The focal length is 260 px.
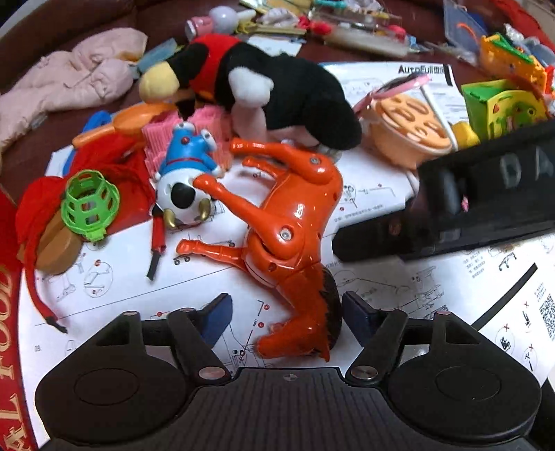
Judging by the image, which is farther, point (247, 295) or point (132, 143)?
point (132, 143)

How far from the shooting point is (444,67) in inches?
15.17

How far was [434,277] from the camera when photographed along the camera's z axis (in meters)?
0.194

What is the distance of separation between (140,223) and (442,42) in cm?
128.0

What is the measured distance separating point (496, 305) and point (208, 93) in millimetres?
340

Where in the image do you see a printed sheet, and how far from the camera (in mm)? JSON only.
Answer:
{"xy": [409, 278], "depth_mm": 194}

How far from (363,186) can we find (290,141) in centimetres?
8.3

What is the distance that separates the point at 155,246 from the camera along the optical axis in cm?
17.8

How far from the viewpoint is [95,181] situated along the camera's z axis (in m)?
0.192

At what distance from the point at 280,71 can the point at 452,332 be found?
215mm

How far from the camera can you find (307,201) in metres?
0.170

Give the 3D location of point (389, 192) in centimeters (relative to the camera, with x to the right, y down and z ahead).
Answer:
(9.9, -4.3, 24.0)

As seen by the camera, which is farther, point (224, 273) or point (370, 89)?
point (370, 89)

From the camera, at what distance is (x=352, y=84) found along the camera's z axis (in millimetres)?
360

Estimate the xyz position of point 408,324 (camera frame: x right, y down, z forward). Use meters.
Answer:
(0.045, 0.033, 0.086)

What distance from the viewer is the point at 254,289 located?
0.613ft

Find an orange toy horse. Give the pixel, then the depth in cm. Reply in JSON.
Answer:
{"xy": [292, 222], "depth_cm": 15.6}

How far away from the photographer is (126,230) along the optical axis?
209 millimetres

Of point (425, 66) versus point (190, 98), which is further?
point (425, 66)
